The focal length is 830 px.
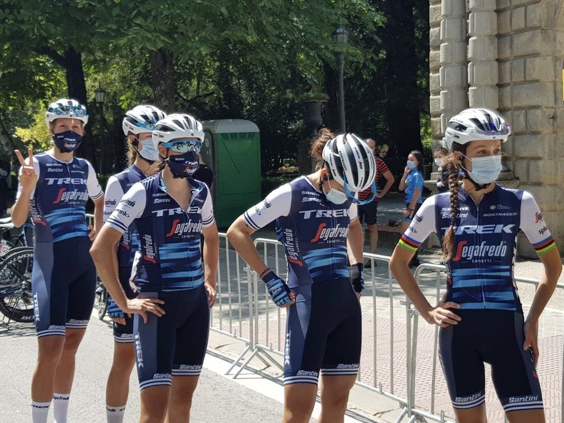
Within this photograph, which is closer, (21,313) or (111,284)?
(111,284)

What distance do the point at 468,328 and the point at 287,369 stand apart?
1000 mm

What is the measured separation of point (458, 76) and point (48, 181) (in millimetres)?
10967

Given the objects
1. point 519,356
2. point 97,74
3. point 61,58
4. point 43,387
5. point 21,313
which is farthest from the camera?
point 97,74

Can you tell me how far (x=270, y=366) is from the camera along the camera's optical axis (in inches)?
306

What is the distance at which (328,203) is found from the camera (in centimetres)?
456

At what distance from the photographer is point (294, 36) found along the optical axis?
17.8 meters

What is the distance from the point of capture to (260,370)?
25.2 ft

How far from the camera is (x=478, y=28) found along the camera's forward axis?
14.6 metres

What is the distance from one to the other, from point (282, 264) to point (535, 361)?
9247 millimetres

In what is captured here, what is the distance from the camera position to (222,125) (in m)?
20.0

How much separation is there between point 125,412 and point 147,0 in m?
11.1

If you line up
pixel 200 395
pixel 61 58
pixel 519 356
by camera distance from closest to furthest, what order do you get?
pixel 519 356 → pixel 200 395 → pixel 61 58

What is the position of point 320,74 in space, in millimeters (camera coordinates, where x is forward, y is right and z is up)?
(20242, 940, 3341)

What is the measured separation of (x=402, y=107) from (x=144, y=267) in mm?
27886

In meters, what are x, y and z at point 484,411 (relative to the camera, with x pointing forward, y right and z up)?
(4.10, 0.99, -0.97)

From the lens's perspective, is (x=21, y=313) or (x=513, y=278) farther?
(x=21, y=313)

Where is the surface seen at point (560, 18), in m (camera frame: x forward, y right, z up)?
(13.94, 4.60, 3.20)

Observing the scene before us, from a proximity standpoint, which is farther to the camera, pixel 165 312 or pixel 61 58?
pixel 61 58

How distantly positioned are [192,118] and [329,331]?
1403mm

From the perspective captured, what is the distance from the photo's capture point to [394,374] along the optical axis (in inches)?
277

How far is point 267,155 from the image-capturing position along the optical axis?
36317 millimetres

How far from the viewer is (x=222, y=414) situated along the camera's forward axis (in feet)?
20.7
